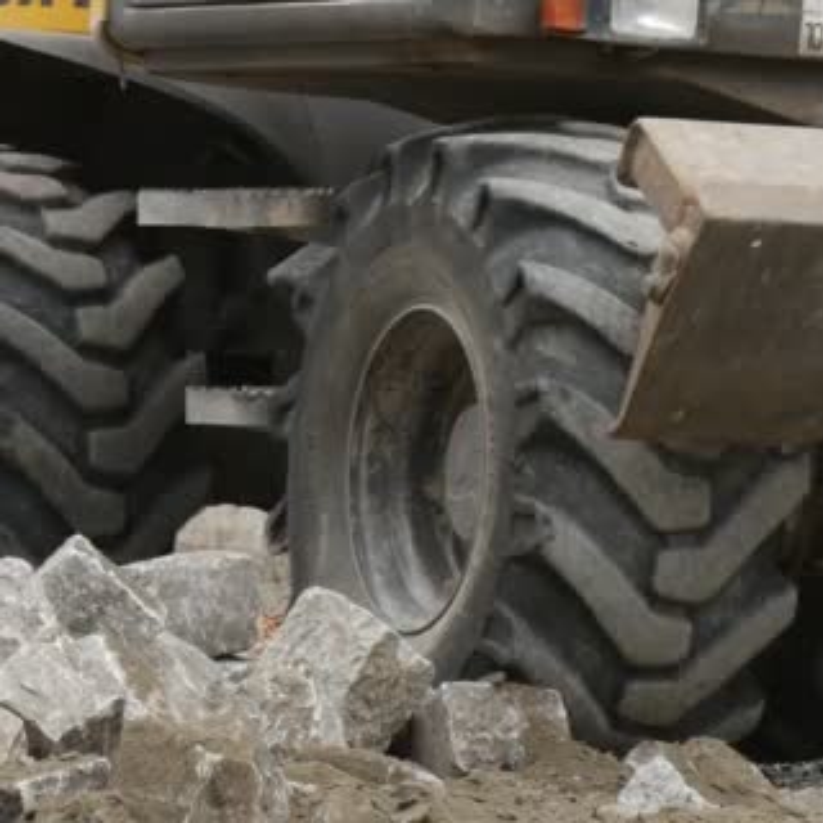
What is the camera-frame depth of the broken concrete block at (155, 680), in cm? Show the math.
Edges: (99, 634), (221, 705)
Actual span across the line of sight: about 26.0 cm
Span in pixels = sqrt((221 - 99)^2 + (705 - 634)^2) = 141 px
Focal length: about 6610 px
Distance from the camera = focal length * actual span / span in pixels = 6610 * 26.0 / 141 = 1218.9 cm
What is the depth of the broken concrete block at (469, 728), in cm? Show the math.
Edges: (412, 726), (527, 726)
Actual span across the line of sight: about 22.1 cm
Span in pixels = 527 - 412 = 115 px
Distance from the camera = focal length * actual span / span in pixels = 6610 * 22.1 / 115 = 1270.3 cm
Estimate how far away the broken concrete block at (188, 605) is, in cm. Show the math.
Edges: (119, 573), (259, 573)
Actual span across the line of sight: about 30.5 cm
Span in pixels = 259 - 119 = 140 px
Distance from the camera = focal length * actual span / span in pixels = 6610 * 30.5 / 140 = 1440.0 cm
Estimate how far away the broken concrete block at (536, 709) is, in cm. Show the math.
Edges: (501, 686), (571, 737)
Actual span across the line of sight: about 16.7 cm
Span in pixels = sqrt((571 - 501)^2 + (737 - 686)^2) = 87 px
Distance from the camera = focal length * actual span / span in pixels = 6610 * 16.7 / 87 = 1268.8 cm
